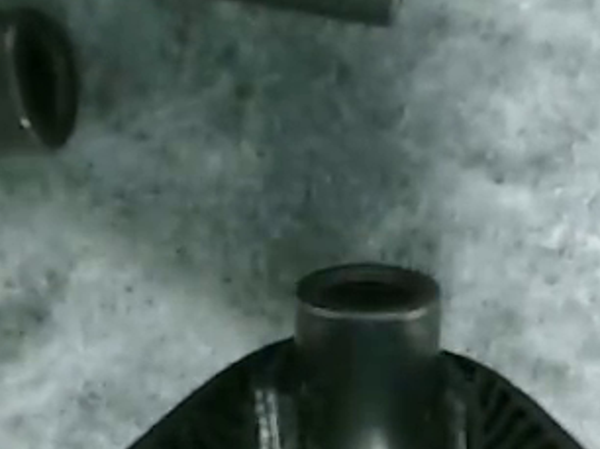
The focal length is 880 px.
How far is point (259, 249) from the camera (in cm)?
12.6
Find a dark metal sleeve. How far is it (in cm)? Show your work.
Position in the image: (365, 412)
Opposite edges: (300, 417), (442, 417)
Span in the image = 442 - 300 = 142 px
True span ≈ 1.8 cm
Depth = focal length × true span / span in the image = 880 × 1.8 / 142 = 11.2 cm
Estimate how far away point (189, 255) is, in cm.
12.6
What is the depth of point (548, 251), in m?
0.125
